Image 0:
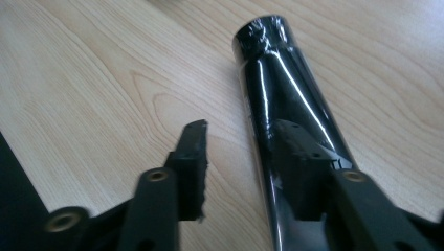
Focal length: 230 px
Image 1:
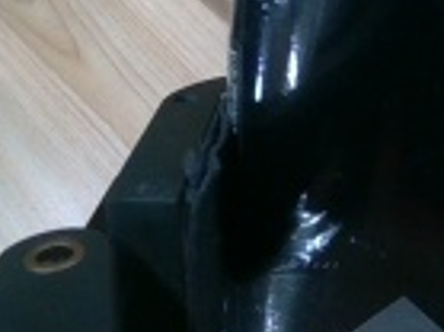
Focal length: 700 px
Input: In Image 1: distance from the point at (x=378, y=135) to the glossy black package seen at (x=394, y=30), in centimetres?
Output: 1.2 cm
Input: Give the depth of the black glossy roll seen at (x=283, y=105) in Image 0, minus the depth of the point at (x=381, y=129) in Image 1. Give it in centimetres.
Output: 3.4 cm
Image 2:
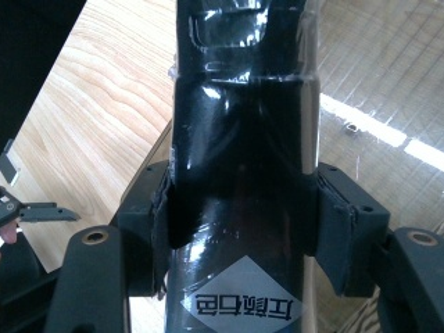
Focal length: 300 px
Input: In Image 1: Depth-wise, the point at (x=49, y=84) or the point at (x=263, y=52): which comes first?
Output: the point at (x=263, y=52)
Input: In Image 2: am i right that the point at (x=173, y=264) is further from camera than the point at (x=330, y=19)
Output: no
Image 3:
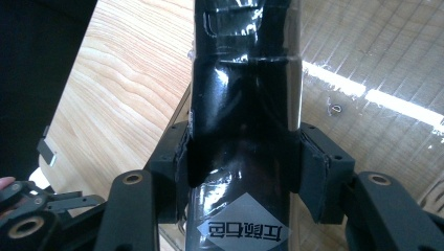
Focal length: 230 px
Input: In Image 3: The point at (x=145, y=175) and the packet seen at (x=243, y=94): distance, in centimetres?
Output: 4.0 cm
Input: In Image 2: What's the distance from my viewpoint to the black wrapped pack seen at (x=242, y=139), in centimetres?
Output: 7.5 cm
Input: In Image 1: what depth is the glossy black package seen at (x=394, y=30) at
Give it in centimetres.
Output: 7.2 cm
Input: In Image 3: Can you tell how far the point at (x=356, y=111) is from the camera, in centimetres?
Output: 16.7 cm
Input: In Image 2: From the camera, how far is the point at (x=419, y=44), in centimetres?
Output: 19.7 cm
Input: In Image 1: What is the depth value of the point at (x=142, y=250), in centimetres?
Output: 7.4 cm
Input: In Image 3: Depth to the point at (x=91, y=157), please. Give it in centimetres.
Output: 31.2 cm
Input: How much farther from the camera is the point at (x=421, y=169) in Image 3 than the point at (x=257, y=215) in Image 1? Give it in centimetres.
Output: 6.7 cm
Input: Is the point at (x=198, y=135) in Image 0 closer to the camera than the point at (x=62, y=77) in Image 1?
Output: yes
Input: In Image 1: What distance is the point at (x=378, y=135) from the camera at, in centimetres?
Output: 7.5 cm
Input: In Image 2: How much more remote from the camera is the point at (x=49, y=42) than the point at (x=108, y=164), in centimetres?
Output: 73.6 cm
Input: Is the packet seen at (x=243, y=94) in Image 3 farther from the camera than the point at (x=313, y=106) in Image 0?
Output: no
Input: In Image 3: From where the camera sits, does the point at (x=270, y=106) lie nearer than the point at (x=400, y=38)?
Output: yes
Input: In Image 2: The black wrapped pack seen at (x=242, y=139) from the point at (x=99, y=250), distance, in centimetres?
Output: 4.1 cm
